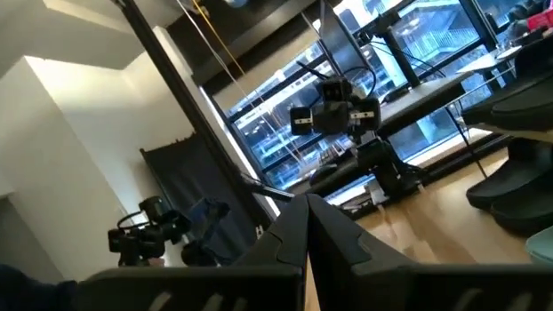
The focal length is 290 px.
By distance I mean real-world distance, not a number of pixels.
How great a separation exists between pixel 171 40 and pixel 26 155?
6.919 feet

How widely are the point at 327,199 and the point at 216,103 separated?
3.164m

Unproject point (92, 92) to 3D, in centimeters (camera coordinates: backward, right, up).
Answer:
(-327.1, -207.1, 70.3)

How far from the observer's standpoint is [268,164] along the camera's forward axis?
12.417 feet

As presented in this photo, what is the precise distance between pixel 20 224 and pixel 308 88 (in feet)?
11.730

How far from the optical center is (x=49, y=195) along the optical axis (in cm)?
304.0

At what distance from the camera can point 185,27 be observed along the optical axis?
3.791 metres

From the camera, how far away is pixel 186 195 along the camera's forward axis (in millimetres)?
2986

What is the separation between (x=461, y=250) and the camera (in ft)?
1.390

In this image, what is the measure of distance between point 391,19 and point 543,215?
1.250 meters

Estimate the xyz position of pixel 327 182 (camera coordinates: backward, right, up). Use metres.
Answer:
(-1.022, 0.183, -0.097)

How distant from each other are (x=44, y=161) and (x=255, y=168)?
2.282 metres

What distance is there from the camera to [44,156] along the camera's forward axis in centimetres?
299.6

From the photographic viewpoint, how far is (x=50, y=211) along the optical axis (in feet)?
10.050

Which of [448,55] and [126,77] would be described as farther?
[126,77]

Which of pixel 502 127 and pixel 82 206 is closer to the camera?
pixel 502 127

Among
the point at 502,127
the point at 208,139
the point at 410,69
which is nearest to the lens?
the point at 502,127

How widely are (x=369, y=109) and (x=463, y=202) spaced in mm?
252

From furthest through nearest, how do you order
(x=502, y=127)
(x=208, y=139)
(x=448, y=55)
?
1. (x=448, y=55)
2. (x=208, y=139)
3. (x=502, y=127)

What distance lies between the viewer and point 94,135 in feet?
9.939

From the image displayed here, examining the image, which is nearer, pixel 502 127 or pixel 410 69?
pixel 502 127

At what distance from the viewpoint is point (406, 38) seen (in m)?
3.394

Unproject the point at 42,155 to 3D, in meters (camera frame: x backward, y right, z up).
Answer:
(-2.998, -2.410, 0.004)
